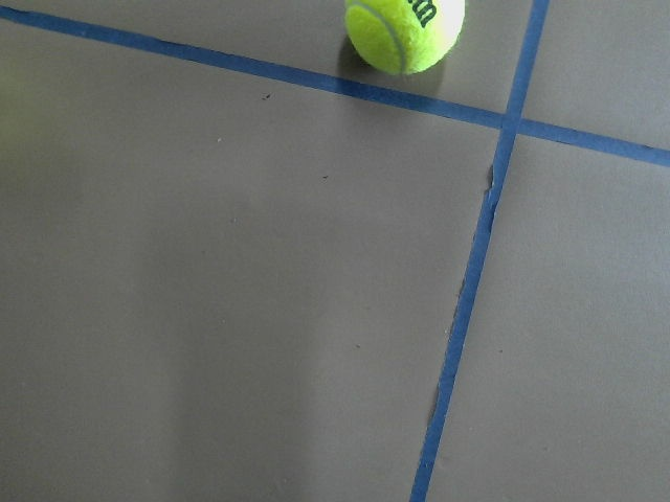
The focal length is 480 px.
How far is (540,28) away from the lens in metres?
0.312

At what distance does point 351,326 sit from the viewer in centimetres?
32.5

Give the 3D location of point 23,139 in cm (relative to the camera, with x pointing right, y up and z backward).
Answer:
(-21.2, 7.5, -32.7)

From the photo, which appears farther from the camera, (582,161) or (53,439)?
(53,439)

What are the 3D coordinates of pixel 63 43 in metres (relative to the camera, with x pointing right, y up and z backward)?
(-0.183, 0.138, -0.323)

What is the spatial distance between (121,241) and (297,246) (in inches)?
4.71

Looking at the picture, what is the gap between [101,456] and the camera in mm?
336

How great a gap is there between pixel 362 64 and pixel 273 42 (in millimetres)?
60

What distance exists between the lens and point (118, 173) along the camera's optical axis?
1.069 ft

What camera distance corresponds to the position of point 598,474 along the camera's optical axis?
324mm

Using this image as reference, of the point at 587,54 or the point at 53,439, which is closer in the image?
the point at 587,54

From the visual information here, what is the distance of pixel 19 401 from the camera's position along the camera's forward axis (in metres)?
0.336

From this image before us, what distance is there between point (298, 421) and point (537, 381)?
16.3 cm

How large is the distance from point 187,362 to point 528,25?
0.317 meters

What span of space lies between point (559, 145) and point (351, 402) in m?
0.218

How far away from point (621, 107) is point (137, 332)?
1.159 feet

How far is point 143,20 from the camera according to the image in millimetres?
321

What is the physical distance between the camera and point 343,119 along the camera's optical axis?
319 mm

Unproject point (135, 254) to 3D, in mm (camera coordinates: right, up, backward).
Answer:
(-136, -4, -328)

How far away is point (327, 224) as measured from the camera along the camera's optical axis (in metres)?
0.323
